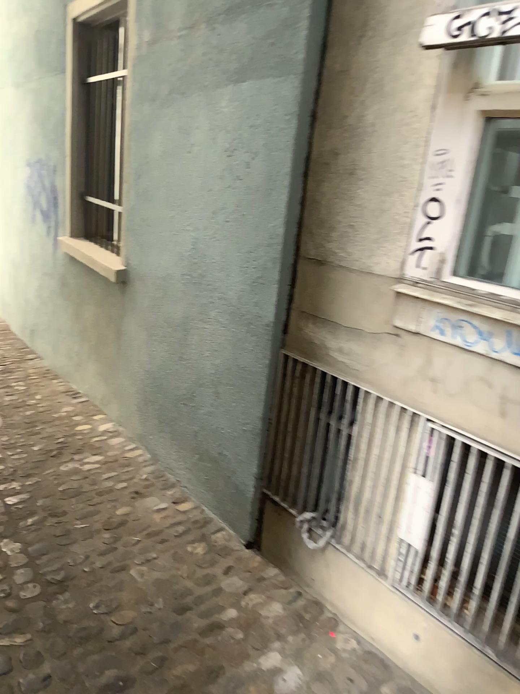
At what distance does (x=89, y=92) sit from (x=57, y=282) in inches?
58.4

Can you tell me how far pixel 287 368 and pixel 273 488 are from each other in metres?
0.52

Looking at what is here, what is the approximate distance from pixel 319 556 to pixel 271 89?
5.66 feet

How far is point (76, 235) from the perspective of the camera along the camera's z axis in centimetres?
451

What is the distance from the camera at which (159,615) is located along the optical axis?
2090 mm

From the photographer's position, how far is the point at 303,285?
213cm

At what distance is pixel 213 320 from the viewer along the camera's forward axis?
261 centimetres

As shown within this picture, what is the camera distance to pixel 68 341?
4.57m

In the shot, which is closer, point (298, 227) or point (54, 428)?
point (298, 227)

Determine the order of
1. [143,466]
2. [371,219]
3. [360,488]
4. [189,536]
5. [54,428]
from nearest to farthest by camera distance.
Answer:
[371,219] → [360,488] → [189,536] → [143,466] → [54,428]

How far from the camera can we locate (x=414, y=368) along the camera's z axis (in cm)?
176

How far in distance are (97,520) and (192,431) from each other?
596 millimetres

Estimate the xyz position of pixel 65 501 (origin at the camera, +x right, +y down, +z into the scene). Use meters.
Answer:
(-0.94, 0.79, 2.80)

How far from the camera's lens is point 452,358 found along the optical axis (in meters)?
1.65

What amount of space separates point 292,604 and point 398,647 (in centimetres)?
44

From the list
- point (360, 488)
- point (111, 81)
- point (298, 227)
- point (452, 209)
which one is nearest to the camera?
point (452, 209)

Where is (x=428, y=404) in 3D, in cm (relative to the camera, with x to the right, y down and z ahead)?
(51, 19, 173)

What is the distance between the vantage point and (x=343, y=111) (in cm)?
190

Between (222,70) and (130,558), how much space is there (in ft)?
6.74

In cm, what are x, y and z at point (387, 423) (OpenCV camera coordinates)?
(41, 27, 186)

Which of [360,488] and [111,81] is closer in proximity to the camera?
[360,488]

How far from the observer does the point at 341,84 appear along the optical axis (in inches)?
74.9
